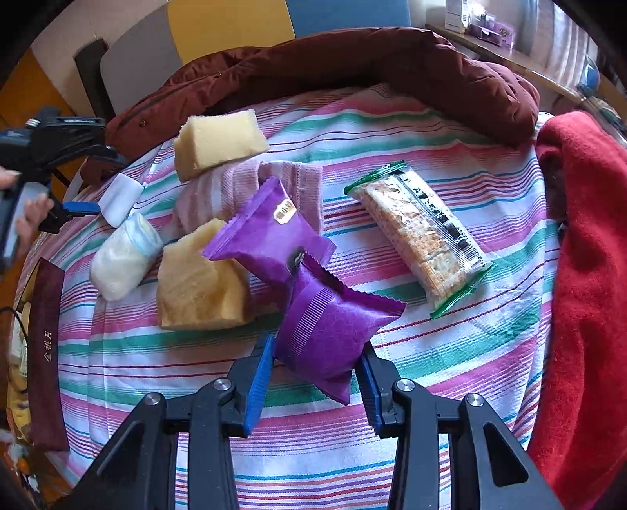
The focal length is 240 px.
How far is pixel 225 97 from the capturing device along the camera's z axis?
24.5 centimetres

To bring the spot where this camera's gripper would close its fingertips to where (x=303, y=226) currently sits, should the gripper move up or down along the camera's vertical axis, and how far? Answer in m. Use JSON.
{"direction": "up", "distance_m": 0.062}

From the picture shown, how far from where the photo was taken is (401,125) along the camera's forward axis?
0.654ft

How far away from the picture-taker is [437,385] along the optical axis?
0.113 metres

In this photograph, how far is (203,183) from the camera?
0.148m

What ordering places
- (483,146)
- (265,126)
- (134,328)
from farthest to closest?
(265,126) > (483,146) > (134,328)

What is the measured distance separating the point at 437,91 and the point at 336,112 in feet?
0.383

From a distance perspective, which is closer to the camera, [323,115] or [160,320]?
[160,320]

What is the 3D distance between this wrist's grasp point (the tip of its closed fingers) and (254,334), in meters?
0.039

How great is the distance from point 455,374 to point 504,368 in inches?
1.38

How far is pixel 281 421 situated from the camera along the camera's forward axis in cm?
11.9

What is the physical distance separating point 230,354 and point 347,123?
0.739 feet

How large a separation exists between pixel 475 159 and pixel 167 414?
278 millimetres

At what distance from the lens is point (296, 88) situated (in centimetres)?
24.9

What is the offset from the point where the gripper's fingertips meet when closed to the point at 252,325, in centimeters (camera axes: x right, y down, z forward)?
(-3.9, -0.5, 1.6)

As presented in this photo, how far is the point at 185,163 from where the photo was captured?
0.480 ft

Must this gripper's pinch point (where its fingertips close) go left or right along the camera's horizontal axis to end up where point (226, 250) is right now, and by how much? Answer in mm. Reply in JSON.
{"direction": "left", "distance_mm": 42}

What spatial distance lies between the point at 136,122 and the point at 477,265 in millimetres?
415

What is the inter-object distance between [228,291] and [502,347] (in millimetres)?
166

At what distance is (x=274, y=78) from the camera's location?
0.759ft

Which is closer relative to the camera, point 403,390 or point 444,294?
point 403,390

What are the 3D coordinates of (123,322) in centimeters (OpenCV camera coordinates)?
(-16.4, 4.1, 15.9)

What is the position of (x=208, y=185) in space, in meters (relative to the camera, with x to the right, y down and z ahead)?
(-0.071, -0.061, 0.146)

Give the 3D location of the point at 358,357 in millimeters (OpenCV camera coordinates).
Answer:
(20, 37, 101)

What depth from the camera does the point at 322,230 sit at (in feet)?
0.525

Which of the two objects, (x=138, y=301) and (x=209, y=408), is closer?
(x=209, y=408)

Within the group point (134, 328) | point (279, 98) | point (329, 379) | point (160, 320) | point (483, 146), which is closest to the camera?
point (329, 379)
